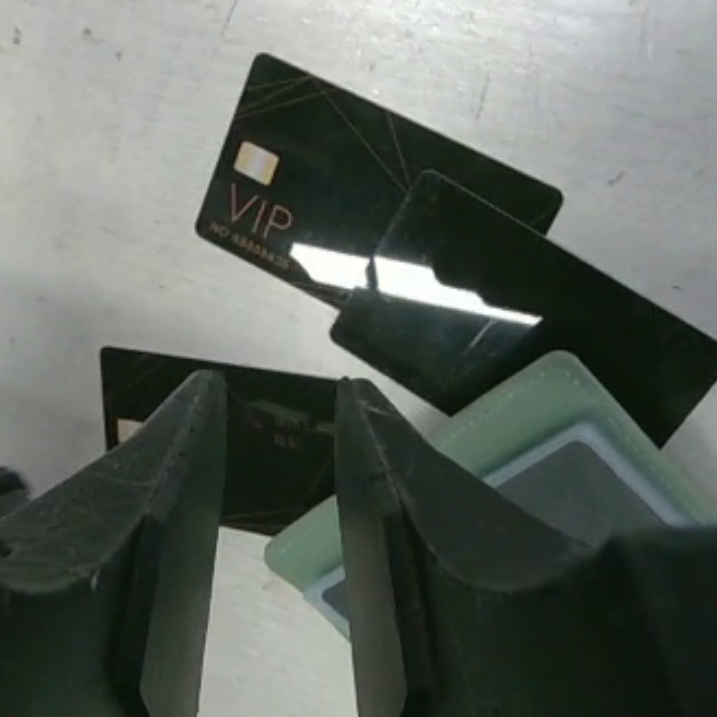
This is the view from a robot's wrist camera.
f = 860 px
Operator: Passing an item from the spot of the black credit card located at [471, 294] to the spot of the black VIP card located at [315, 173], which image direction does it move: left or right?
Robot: left
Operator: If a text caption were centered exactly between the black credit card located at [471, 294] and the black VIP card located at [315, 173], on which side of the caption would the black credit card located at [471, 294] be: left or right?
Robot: right
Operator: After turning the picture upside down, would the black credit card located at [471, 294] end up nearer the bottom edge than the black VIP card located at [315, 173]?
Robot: no
